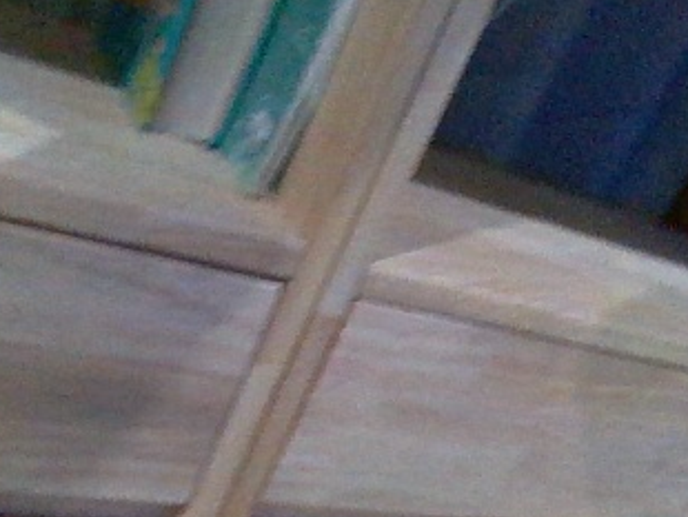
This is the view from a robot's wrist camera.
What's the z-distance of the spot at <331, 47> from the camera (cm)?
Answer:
40.7 cm
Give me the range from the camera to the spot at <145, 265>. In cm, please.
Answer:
37.4 cm
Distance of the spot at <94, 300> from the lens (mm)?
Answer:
372 mm
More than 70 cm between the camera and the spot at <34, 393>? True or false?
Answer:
false
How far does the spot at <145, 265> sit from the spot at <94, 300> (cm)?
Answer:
2.6 cm
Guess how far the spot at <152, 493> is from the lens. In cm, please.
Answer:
43.6 cm
